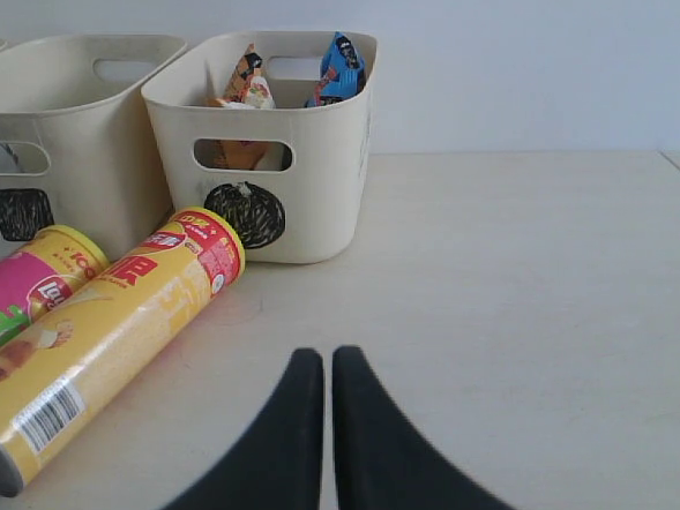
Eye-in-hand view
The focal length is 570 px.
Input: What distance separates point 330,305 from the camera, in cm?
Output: Roughly 44.8 cm from the viewpoint.
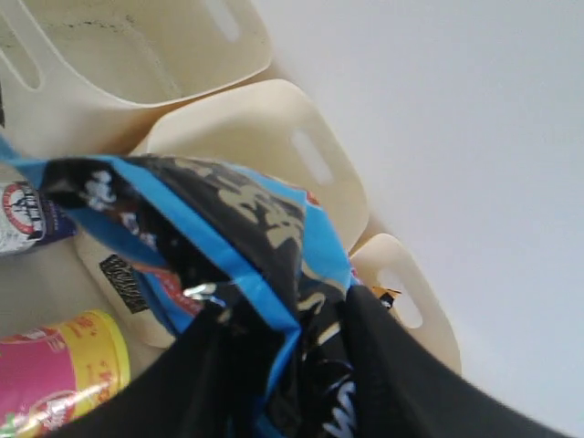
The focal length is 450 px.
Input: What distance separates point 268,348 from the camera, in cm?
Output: Roughly 8.4 cm from the viewpoint.
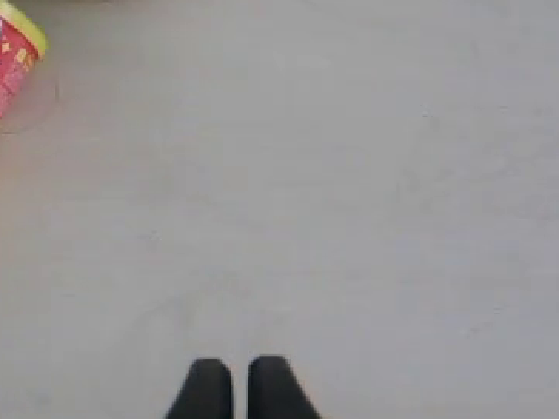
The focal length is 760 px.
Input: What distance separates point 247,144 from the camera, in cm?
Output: Roughly 37.0 cm from the viewpoint.
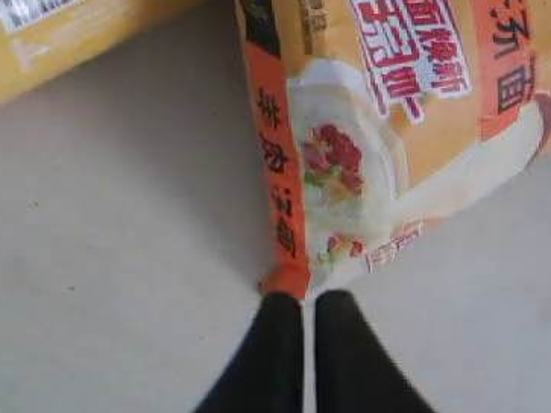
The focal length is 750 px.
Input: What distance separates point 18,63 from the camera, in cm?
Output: Roughly 18.1 cm from the viewpoint.
